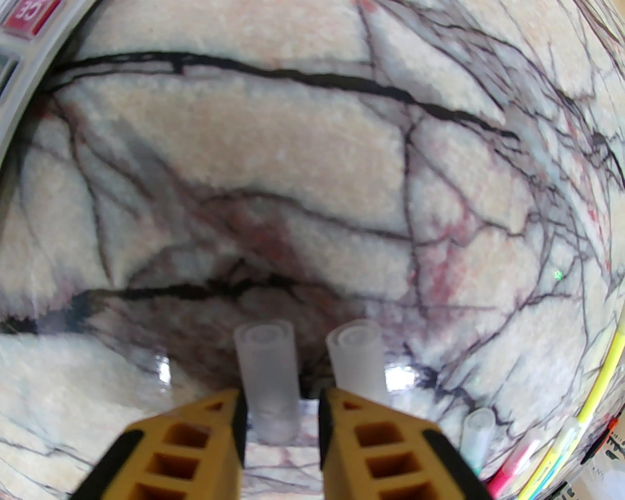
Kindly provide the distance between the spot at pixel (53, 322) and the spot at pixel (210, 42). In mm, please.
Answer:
About 93 millimeters.
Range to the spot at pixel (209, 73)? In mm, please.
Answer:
Looks like 72 millimeters.
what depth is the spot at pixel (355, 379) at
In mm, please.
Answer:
The depth is 84 millimeters.
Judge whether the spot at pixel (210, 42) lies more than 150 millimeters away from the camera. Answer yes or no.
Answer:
No.
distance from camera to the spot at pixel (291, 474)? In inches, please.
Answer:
4.1 inches, roughly.
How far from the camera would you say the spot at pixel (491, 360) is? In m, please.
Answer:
Estimated at 0.105 meters.
